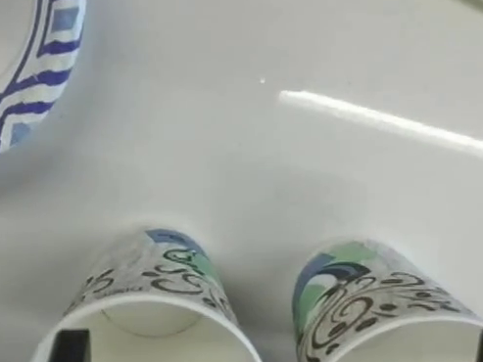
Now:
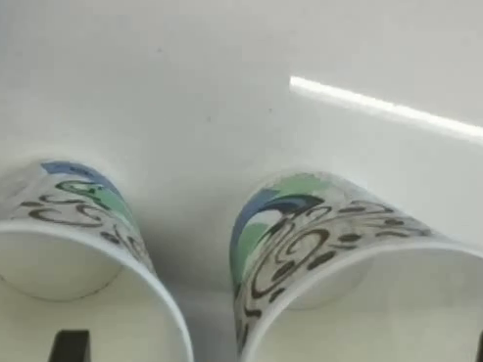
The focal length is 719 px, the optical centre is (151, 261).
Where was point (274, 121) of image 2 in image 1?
[333, 199]
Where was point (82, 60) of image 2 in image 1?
[181, 150]
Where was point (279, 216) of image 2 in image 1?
[334, 281]
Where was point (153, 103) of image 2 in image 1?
[235, 183]
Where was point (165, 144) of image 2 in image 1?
[243, 215]
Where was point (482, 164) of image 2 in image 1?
out of view
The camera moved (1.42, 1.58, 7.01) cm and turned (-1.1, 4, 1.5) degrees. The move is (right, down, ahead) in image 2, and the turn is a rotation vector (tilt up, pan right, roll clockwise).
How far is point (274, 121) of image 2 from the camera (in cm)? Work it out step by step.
Match in image 1: (333, 199)
Lens distortion: small
Corrected for the turn = (333, 199) rotated by (1.1, -4, -1.5) degrees = (279, 182)
Disparity in y = 182 - 121 = 61 px
Pixels from centre = 182 - 261 = -79 px
Depth = (focal length * move down - pixels from centre * move ahead) / disparity = (719 * 1.58 - (-79) * 7.01) / 61 = (1136.02 - (-553.79)) / 61 = 1689.81 / 61 = 27.7 cm
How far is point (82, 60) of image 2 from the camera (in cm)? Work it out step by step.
Match in image 1: (181, 150)
Lens distortion: small
Corrected for the turn = (181, 150) rotated by (1.1, -4, -1.5) degrees = (128, 136)
Disparity in y = 136 - 60 = 76 px
Pixels from centre = 136 - 261 = -125 px
Depth = (focal length * move down - pixels from centre * move ahead) / disparity = (719 * 1.58 - (-125) * 7.01) / 76 = (1136.02 - (-876.25)) / 76 = 2012.27 / 76 = 26.5 cm
